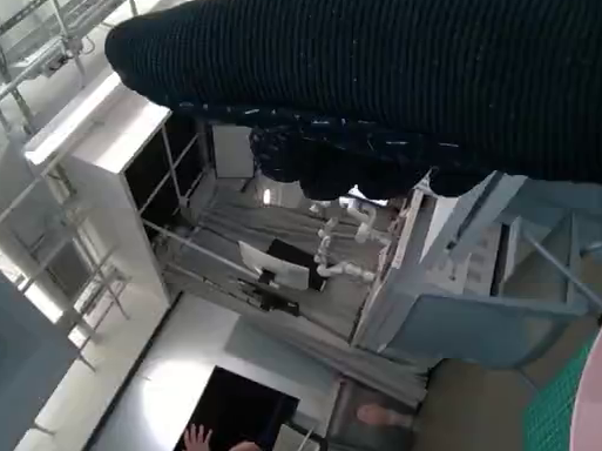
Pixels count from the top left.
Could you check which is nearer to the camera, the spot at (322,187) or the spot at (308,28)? spot at (308,28)
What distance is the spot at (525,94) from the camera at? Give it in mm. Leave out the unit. 65
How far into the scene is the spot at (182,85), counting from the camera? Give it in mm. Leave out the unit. 86
